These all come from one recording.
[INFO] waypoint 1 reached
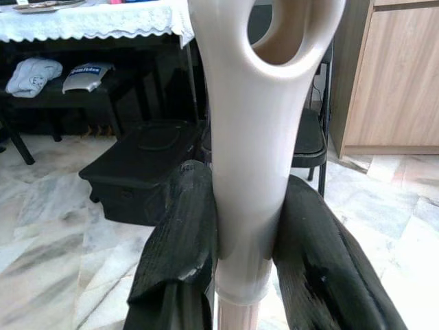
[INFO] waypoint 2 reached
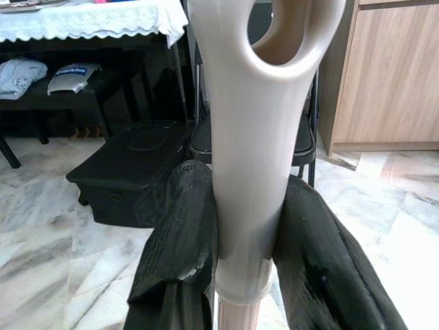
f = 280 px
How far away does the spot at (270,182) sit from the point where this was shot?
7.0 centimeters.
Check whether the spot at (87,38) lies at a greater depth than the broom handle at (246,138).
Yes.
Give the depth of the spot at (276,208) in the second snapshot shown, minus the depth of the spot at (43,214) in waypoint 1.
-112.4 centimeters.
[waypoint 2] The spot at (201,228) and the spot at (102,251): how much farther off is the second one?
94.7 centimeters.
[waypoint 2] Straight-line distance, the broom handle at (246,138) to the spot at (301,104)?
1.6 centimeters.
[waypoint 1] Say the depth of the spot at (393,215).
104.3 centimeters.
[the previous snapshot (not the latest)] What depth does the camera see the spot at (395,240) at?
95.9 centimeters.
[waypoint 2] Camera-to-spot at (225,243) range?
8.4 centimeters.
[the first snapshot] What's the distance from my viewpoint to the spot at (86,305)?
86.7 centimeters.
